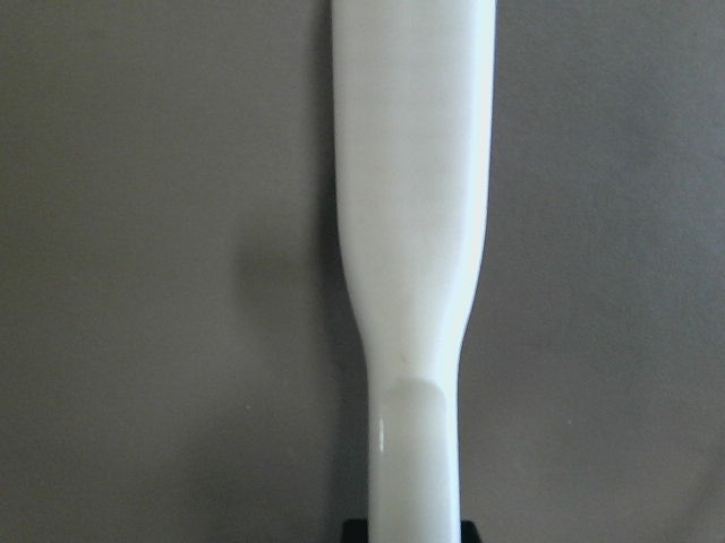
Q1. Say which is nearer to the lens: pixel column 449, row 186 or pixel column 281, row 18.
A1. Pixel column 449, row 186

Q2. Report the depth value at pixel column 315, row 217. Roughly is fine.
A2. About 0.20 m

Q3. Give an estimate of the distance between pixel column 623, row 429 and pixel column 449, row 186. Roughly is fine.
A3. About 0.13 m

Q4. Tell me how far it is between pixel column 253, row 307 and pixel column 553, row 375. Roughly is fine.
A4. About 0.12 m

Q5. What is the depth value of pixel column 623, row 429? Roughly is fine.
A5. About 0.21 m

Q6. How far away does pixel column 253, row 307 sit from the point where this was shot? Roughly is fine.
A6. About 0.21 m

